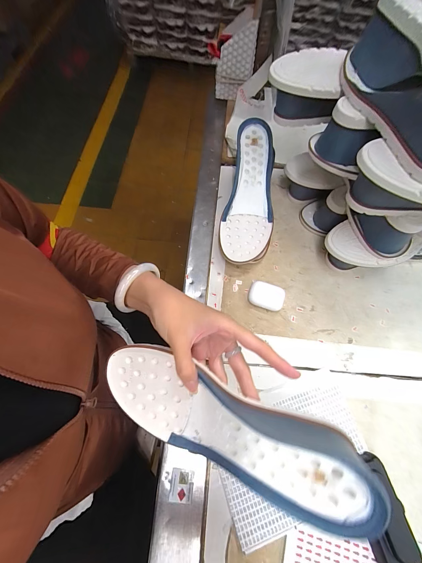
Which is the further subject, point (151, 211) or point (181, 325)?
point (151, 211)

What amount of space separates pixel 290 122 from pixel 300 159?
0.283ft

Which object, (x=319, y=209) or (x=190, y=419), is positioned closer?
(x=190, y=419)

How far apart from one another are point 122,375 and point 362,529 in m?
0.25

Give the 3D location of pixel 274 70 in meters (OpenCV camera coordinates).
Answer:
(0.093, -0.310, 0.345)

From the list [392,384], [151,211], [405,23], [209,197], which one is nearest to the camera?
[405,23]

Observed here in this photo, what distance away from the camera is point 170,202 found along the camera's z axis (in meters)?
1.50

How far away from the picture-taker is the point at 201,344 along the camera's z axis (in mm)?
274

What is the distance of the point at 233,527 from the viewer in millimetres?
291

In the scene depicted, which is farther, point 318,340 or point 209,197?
point 209,197

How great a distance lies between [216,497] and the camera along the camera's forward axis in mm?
318

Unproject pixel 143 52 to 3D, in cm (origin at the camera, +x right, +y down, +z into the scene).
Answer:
(-58.1, -196.9, 202.4)

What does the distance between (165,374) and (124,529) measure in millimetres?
549

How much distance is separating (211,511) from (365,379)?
28.7cm

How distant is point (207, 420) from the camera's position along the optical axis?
9.55 inches

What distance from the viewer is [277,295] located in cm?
39.6

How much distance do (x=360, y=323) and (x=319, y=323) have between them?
7.1cm

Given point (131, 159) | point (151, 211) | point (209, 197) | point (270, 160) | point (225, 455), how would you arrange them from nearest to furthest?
point (225, 455) < point (270, 160) < point (209, 197) < point (151, 211) < point (131, 159)

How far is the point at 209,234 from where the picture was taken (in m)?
0.48

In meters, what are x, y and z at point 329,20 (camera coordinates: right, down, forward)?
(0.785, -1.728, 1.558)

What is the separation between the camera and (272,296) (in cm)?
39.5

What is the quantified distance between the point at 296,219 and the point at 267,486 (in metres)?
0.44

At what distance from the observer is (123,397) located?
0.27 m
